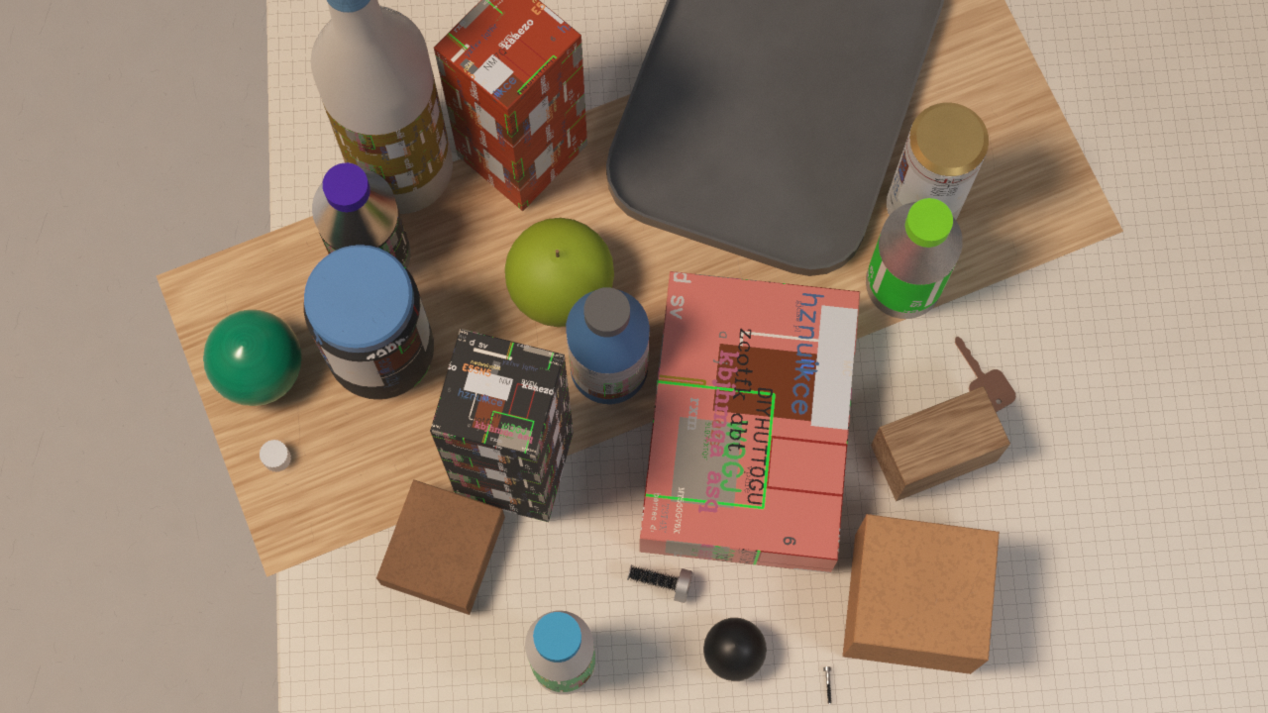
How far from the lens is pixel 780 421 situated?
1.359 m

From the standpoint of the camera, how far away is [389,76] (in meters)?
1.258

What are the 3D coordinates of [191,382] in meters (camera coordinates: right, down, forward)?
(-0.528, 0.031, 2.373)

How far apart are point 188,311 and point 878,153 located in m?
0.515

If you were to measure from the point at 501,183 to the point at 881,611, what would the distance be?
0.411 m

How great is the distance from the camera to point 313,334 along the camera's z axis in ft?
4.318

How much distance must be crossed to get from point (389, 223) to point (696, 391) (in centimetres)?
23.8

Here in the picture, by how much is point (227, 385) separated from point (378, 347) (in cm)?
12.9

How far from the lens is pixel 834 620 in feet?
4.503

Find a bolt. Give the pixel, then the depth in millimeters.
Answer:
(664, 580), 1365 millimeters

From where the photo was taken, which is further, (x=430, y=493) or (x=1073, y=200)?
(x=1073, y=200)

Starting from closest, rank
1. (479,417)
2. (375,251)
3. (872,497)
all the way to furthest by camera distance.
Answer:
(479,417) < (375,251) < (872,497)

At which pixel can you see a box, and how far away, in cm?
[441,547], 135.6 cm

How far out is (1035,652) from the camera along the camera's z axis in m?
1.367

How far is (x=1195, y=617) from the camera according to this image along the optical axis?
137.3 centimetres

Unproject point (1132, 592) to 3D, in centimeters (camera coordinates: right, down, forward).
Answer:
(34.6, 16.4, 137.8)

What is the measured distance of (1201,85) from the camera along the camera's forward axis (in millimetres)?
1485

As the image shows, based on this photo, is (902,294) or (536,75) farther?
(902,294)

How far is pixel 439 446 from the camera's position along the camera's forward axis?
1.240 m
